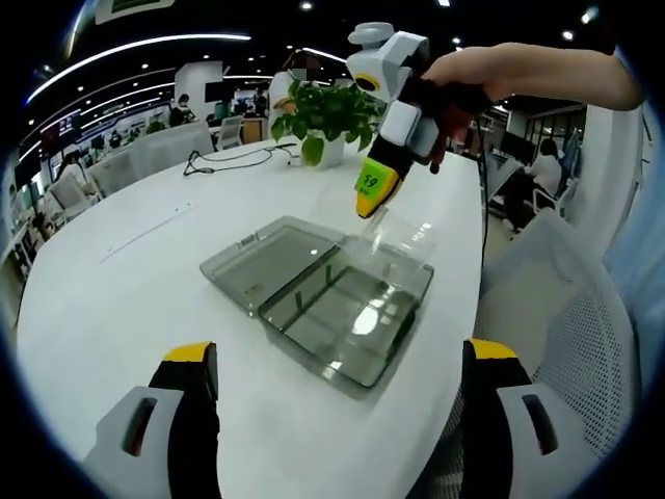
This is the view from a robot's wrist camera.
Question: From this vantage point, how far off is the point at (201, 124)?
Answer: 86.7 cm

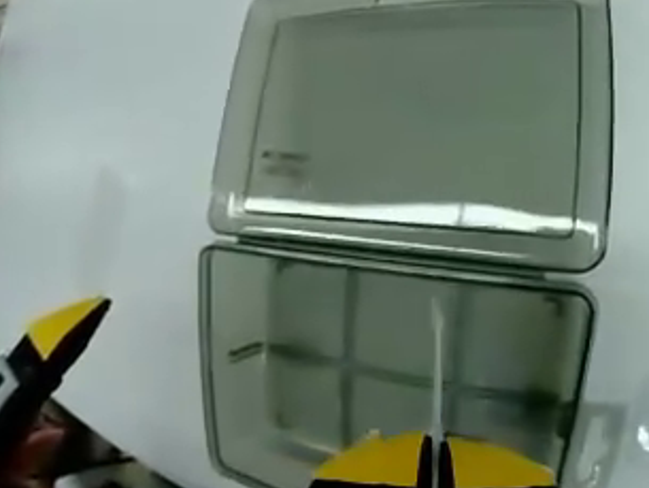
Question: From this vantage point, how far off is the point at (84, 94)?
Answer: 34.2 cm

